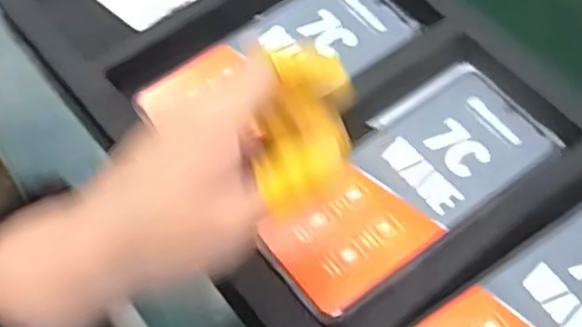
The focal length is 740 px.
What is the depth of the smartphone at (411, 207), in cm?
40.2
